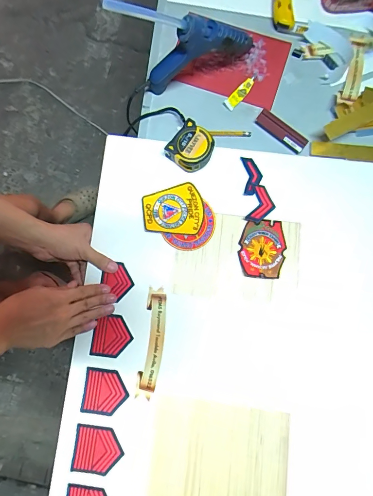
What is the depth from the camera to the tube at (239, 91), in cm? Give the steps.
Edge pixels: (255, 78), (226, 107)
True span parallel to the image plane ~ 7.4 cm
Span in the image = sqrt((255 - 226)**2 + (107 - 78)**2) = 41 px
Focal length ~ 330 px
Depth = focal length * true span / span in the image = 330 * 7.4 / 41 = 59.6 cm
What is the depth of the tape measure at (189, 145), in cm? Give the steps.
Edge pixels: (206, 129), (178, 166)
True span parallel to the image plane ~ 7.6 cm
Span in the image = sqrt((206 - 178)**2 + (166 - 129)**2) = 46 px
Depth = focal length * true span / span in the image = 330 * 7.6 / 46 = 54.5 cm
